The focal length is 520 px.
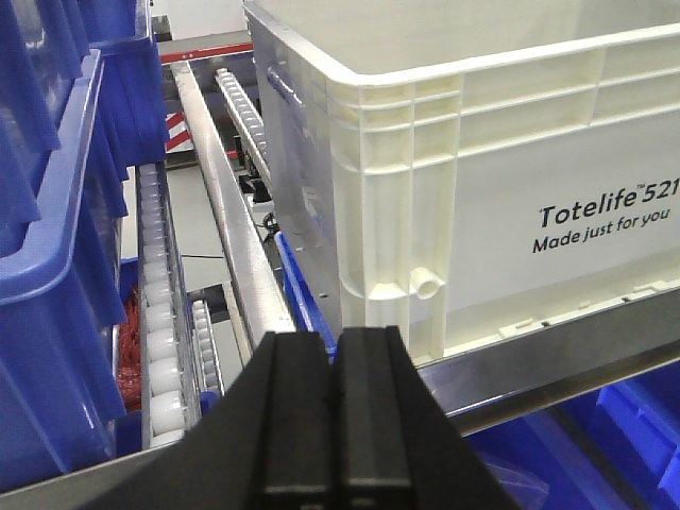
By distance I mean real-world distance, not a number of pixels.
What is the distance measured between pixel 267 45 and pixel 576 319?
0.31 metres

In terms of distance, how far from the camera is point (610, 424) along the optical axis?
2.704ft

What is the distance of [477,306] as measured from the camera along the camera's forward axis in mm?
372

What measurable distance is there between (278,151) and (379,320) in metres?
0.22

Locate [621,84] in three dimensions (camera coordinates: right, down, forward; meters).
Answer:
(0.168, -0.085, 0.302)

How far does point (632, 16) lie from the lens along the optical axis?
547 millimetres

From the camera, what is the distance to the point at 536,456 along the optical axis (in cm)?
74.3

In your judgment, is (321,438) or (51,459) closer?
(321,438)

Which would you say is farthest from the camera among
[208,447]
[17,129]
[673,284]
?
[673,284]

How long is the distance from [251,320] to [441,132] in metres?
0.20

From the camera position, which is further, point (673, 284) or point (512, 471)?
point (512, 471)

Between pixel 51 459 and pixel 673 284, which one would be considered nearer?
pixel 51 459

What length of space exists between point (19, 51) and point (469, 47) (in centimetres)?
40.4

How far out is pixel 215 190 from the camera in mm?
587

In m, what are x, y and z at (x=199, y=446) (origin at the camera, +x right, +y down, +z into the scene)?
(-0.018, 0.031, 0.076)

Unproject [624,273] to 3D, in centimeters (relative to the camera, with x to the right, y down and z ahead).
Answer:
(22.9, 3.2, 40.7)

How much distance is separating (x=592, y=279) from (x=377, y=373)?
35.8 centimetres

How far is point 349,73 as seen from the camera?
26.8 centimetres

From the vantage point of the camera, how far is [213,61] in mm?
1060

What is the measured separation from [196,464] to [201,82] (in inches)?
42.25

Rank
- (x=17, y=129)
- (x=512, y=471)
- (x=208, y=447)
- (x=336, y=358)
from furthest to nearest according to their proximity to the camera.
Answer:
(x=512, y=471) > (x=17, y=129) > (x=336, y=358) > (x=208, y=447)

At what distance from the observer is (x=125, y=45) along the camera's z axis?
61.4 centimetres

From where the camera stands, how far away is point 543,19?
21.42 inches
